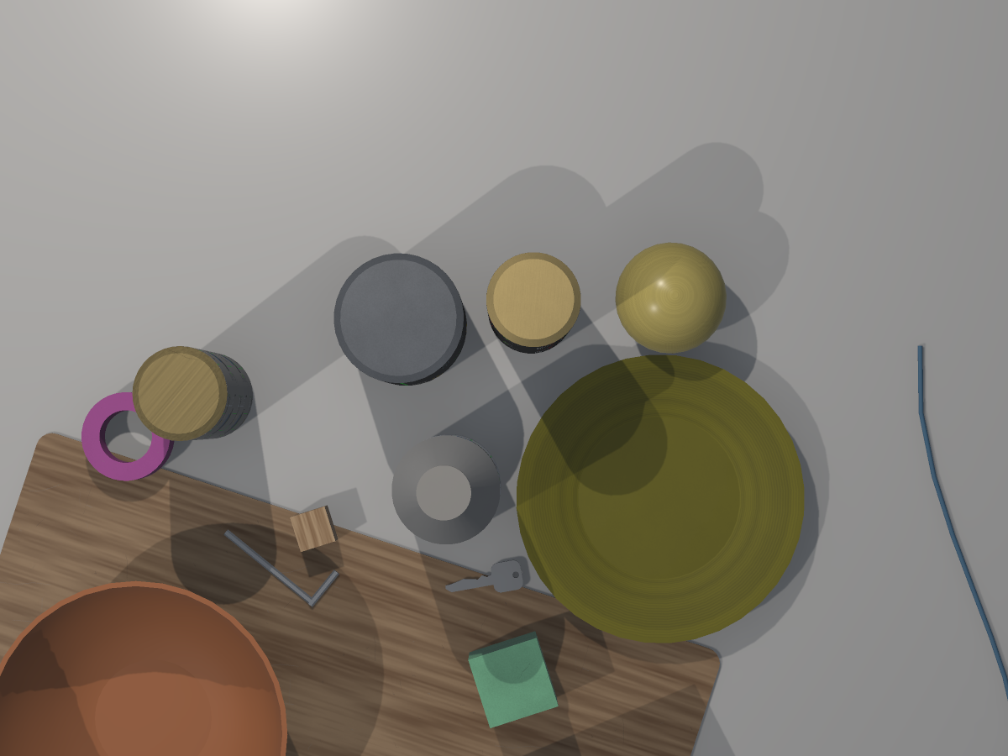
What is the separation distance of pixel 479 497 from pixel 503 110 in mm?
268

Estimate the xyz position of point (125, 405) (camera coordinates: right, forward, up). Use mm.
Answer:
(-230, 1346, -17)

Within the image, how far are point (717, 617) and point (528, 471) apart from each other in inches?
5.71

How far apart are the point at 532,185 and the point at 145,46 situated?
0.834 ft

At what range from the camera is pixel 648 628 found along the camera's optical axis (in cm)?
134.7

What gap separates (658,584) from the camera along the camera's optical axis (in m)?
1.36

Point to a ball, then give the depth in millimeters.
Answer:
[670,297], 1302 millimeters

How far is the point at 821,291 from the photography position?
1368 mm

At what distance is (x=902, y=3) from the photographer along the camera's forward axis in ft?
4.50

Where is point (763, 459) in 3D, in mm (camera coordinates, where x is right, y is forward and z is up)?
(159, 1353, -50)

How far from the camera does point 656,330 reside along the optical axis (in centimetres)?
131.0

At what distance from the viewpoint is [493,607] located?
53.66 inches

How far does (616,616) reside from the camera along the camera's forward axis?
1348mm

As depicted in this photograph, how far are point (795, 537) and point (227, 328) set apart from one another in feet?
1.22

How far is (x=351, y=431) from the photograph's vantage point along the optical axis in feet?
4.49
